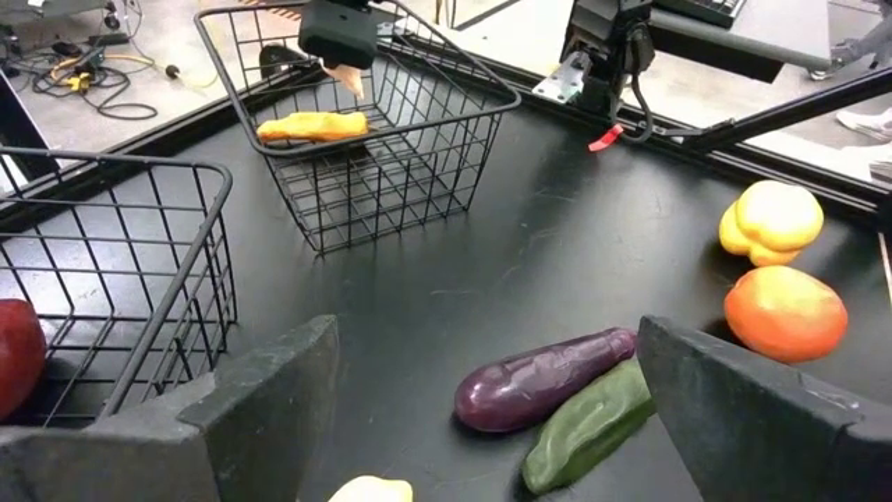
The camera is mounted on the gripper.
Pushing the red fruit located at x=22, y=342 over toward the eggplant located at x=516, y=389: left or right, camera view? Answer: Right
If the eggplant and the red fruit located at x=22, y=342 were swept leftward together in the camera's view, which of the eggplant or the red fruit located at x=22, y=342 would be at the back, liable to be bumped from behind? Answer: The eggplant
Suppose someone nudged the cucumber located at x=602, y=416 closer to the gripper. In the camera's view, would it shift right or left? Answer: Left
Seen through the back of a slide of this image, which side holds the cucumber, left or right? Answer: Left
